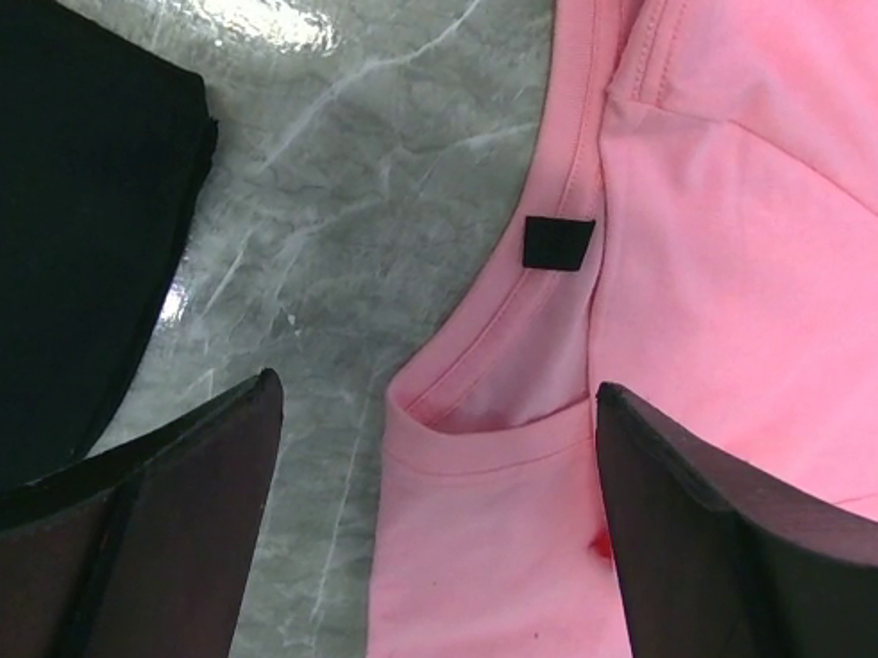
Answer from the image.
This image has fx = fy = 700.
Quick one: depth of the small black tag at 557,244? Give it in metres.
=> 0.213 m
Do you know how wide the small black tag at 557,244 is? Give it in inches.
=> 0.8 in
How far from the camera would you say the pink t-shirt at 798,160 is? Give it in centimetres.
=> 22.7 cm
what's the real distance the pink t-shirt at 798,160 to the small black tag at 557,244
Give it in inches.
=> 3.4 in
